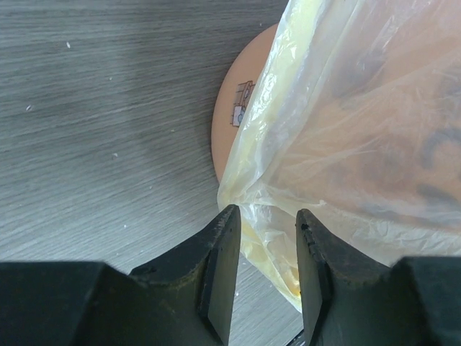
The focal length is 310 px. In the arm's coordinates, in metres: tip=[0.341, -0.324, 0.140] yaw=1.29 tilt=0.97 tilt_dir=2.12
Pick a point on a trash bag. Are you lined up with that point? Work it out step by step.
Trash bag: at (408, 131)
Spot straight below the gripper: (223, 197)
Gap right in the image ≈ 0.090 m
Gap up in the image ≈ 0.035 m
Image right, in the arm's axes = (cos(yaw), sin(yaw)) = (cos(1.29), sin(1.29)) = (0.277, 0.961)
Image up, in the arm's axes = (-sin(yaw), cos(yaw)) = (-0.961, 0.277)
Move = gap right · image right + gap up · image up = 0.090 · (0.277, 0.961) + 0.035 · (-0.961, 0.277) = (-0.009, 0.096) m
Goal = tip + move = (0.341, -0.324) + (-0.009, 0.096) = (0.332, -0.228) m
Distance to move = √((-0.009)² + 0.096²) = 0.096 m
Lined up (within 0.02 m)? 0.096 ≥ 0.02, so no
